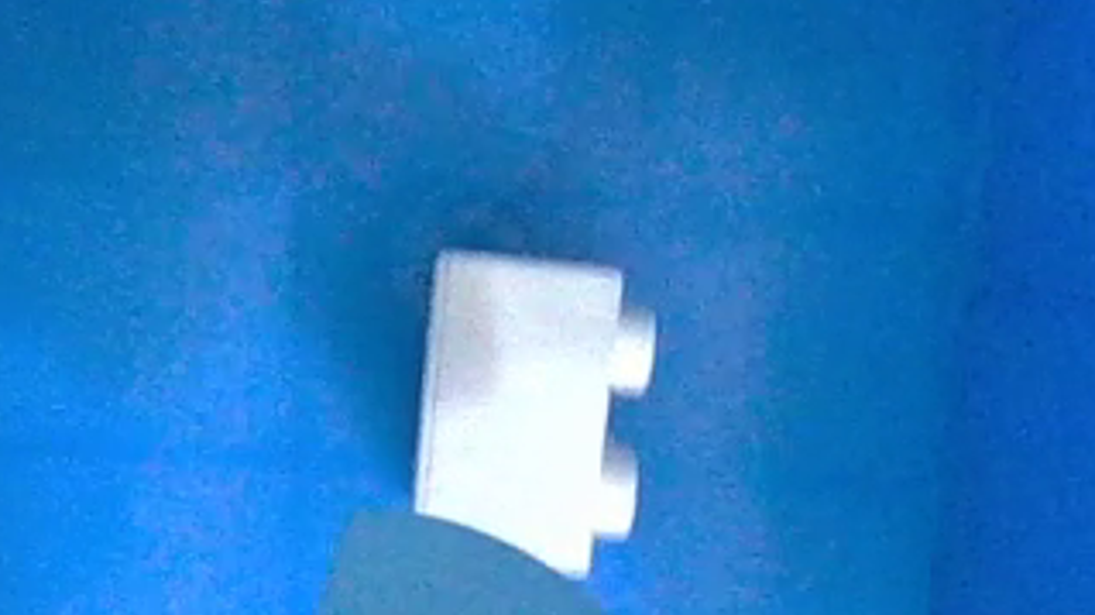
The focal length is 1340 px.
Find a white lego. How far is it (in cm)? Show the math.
Pixel: (533, 345)
Endpoints: (424, 403), (605, 423)
Size in pixels = sqrt((605 - 424)^2 + (423 - 403)^2) = 182 px
Real size ≈ 1.9 cm
Depth = focal length * real size / size in pixels = 1340 * 1.9 / 182 = 14.0 cm
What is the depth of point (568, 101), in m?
0.165
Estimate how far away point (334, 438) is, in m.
0.170
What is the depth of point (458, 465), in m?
0.140
